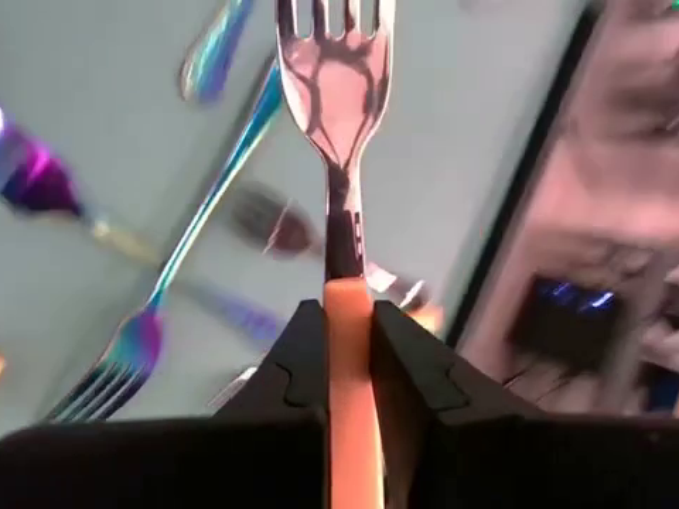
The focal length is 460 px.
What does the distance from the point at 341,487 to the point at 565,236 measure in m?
3.253

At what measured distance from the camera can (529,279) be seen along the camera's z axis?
2714 millimetres

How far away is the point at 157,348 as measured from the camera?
0.187 metres

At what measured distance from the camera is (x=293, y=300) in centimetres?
26.2

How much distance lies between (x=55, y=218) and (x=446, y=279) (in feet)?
0.955

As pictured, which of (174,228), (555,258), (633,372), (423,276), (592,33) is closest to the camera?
(174,228)

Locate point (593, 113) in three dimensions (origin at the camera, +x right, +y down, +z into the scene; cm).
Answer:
(149.5, -83.5, 284.3)

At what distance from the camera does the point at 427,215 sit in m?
0.339

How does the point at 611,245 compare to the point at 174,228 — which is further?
the point at 611,245

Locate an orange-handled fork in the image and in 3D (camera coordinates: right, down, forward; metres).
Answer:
[338, 168], at (0.000, -0.017, 0.089)

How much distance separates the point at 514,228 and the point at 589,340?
7.137 ft

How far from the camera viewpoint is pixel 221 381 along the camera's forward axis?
23.7cm

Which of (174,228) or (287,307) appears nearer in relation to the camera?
(174,228)

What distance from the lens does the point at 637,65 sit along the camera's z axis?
3.128 meters

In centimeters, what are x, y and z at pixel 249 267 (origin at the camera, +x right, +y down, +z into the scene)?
(-4.7, 0.7, 23.4)

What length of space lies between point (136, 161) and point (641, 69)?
382.4 centimetres

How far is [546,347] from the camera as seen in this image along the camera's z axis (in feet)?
7.759

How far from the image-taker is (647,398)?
7.027 feet
